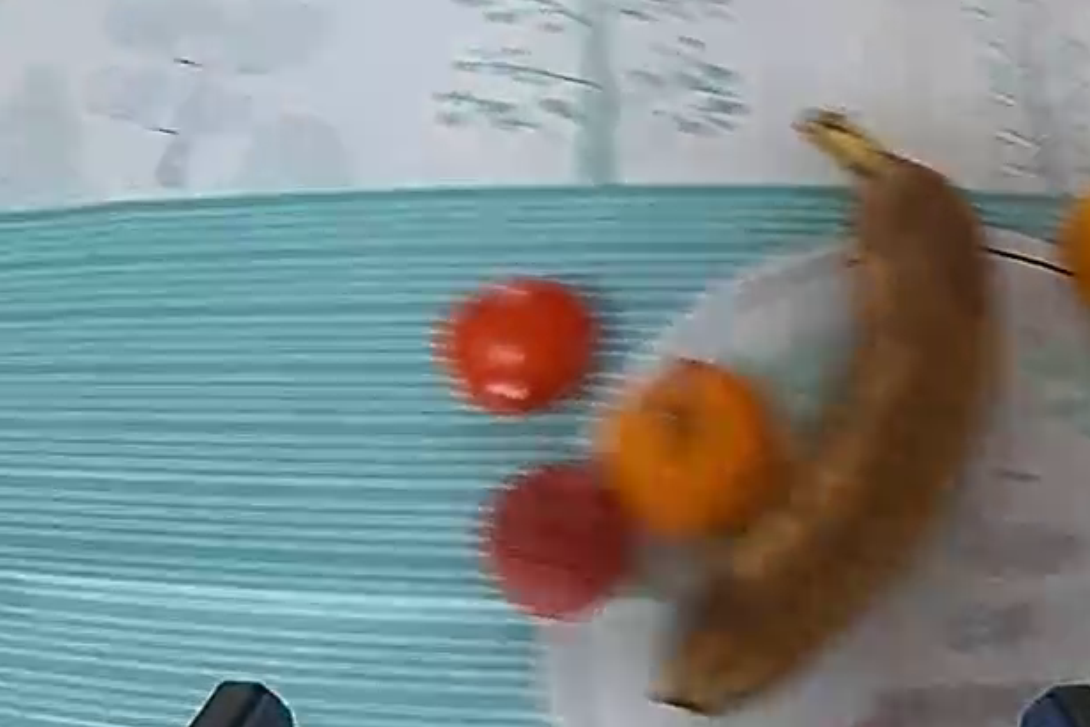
If image x increased to the left instead, would the x of the brown banana near (890, 449) minus the x of the small red fruit near (555, 529) be negative or positive?
A) positive B) negative
B)

Cutting the photo along a vertical line between the small red fruit near (555, 529) and the brown banana near (890, 449), which half, right or left, would the brown banana near (890, 449) end up in?
A) right B) left
A)

